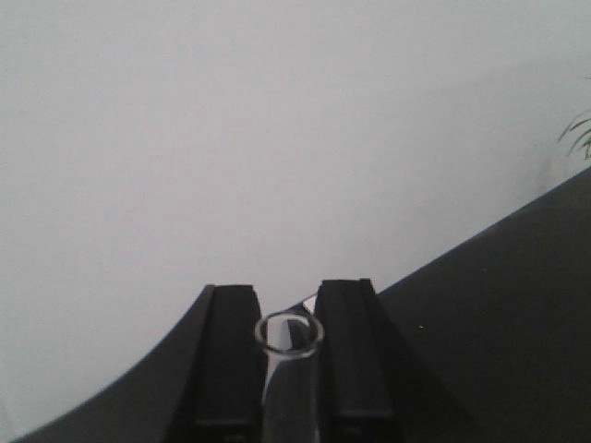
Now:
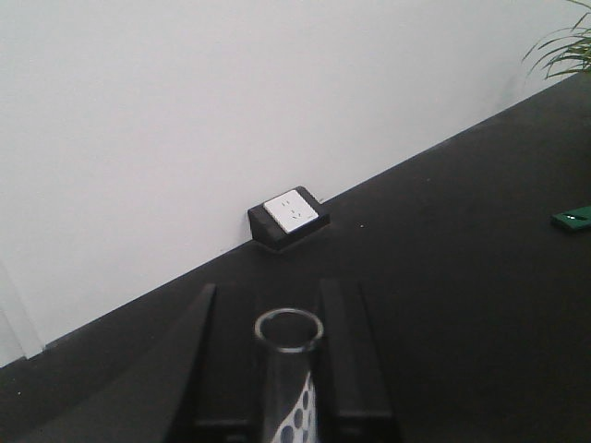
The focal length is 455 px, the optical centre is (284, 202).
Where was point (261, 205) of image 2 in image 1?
[300, 303]
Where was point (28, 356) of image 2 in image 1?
out of view
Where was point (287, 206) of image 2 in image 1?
hidden
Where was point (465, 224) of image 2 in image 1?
[551, 320]
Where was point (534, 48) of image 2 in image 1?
[569, 127]
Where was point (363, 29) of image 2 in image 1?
[399, 109]
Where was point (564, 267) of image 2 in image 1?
out of view
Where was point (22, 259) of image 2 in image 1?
[15, 382]
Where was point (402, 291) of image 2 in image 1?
[496, 412]
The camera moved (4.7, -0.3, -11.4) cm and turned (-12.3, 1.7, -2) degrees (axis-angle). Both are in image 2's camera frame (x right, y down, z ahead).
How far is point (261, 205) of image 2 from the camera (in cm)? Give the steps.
In image 1: (300, 303)
Lens distortion: small
Corrected for the turn = (300, 303) rotated by (12.3, -1.7, 2) degrees = (284, 204)
Shift in x = 284 - 261 = 23 px
Pixels from centre = 284 - 284 = 0 px
Depth = (focal length * move right - pixels from centre * move ahead) / shift = (455 * 4.7 - 0 * (-11.4)) / 23 = (2138.5 - 0) / 23 = 2138.5 / 23 = 93.0 cm
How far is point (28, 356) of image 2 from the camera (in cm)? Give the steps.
In image 1: out of view, so can't triangulate
Depth ≈ 71.1 cm
